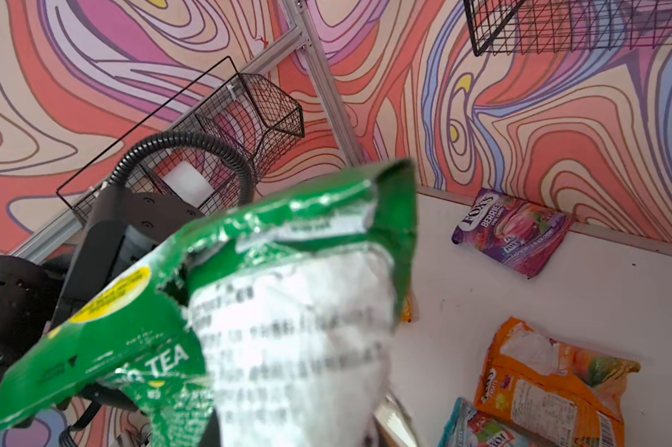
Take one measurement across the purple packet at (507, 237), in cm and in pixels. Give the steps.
Physical size ≈ 11.7 cm
Opposite edges: (497, 260), (525, 200)
Size in the image = √((525 - 497)² + (260 - 200)²) = 66 px
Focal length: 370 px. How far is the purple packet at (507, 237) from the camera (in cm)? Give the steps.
Distance from the camera = focal length × physical size / size in the image = 370 × 11.7 / 66 = 65.6 cm
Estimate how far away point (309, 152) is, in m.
0.87
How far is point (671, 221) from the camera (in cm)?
51.9
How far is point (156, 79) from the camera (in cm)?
63.2
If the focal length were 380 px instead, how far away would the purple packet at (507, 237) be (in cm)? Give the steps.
Distance from the camera = focal length × physical size / size in the image = 380 × 11.7 / 66 = 67.4 cm
